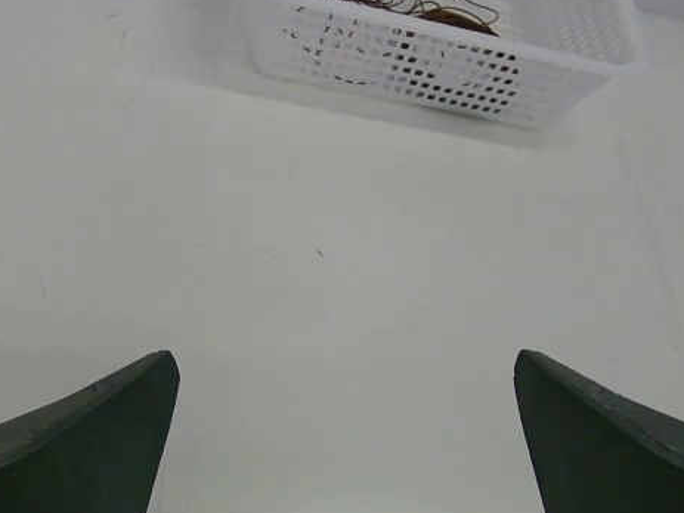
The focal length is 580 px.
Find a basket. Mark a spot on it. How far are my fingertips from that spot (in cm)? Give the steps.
Where the fingertips would meet: at (344, 362), depth ≈ 14.9 cm
Basket: at (565, 27), depth ≈ 56.2 cm
Ahead = object depth − fingertip depth = 56.2 − 14.9 = 41.3 cm
Right of the fingertips ≈ 21.1 cm
Down from the fingertips ≈ -28.0 cm
Distance = √(ahead² + right² + down²) = √(41.3² + 21.1² + (-28.0)²) = 54.2 cm
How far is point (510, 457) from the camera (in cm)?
38.2
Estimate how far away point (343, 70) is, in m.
0.485
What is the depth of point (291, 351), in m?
0.384
